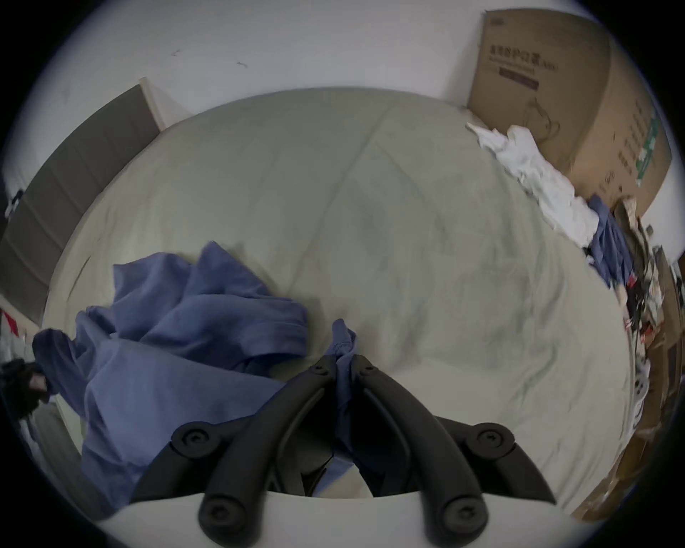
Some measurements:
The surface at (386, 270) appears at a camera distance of 15.9 cm.
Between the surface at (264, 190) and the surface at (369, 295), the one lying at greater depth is the surface at (264, 190).
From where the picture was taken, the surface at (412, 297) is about 14.9 cm away.
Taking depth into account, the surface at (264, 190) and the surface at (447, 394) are 26.3 cm apart.
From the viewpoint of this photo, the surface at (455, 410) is 10.7 cm away.
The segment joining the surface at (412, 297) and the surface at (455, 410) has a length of 9.2 cm.
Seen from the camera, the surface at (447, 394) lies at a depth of 11.4 cm.
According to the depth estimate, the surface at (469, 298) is 14.7 cm from the camera.
